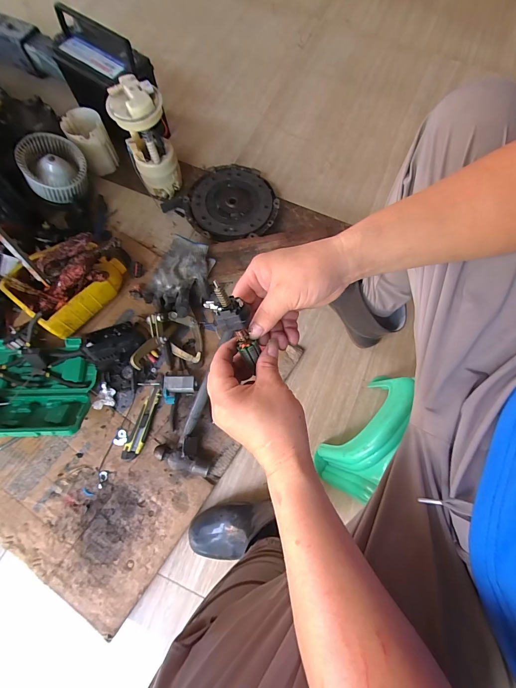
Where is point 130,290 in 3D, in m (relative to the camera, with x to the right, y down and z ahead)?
(-0.316, -0.132, 0.755)

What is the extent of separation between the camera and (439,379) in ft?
1.168

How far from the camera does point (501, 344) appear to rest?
1.124 feet

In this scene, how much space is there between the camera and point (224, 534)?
0.597 m

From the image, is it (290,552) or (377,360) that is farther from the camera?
(377,360)

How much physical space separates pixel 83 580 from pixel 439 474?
69.0 centimetres

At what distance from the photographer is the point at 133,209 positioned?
0.871 metres

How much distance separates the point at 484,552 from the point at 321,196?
87.4cm

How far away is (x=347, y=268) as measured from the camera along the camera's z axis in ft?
0.936

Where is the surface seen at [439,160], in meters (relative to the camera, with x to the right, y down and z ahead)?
(0.214, -0.217, 0.359)

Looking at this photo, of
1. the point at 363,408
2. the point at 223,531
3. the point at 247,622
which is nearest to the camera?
the point at 247,622

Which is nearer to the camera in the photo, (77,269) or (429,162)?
(429,162)

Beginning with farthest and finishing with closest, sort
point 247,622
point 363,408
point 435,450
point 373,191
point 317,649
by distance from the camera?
point 373,191 → point 363,408 → point 435,450 → point 247,622 → point 317,649

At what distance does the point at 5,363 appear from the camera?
2.315 feet

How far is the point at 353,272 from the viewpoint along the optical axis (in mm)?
295

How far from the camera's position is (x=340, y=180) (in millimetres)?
904

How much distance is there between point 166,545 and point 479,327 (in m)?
0.672

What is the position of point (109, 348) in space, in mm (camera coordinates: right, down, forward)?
(-326, 9, 669)

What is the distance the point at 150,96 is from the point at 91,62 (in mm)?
254

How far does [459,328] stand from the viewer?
1.157 feet

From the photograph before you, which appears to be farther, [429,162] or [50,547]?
[50,547]

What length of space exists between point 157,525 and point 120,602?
14.3cm

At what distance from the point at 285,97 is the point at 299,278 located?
3.439 feet
